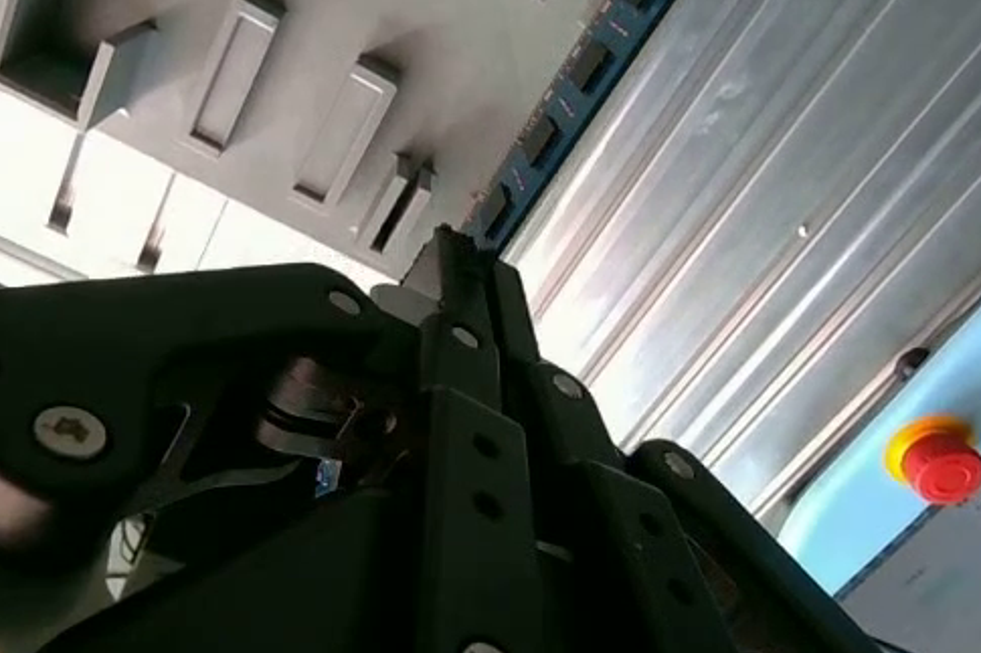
What's the distance to the red button from the camera position?
a: 64.0 centimetres
b: 32.4 centimetres
c: 23.1 centimetres
d: 45.5 centimetres
b
Before I do anything, I need to know how wide the red button is.
a: 3.1 centimetres
b: 1.9 centimetres
a
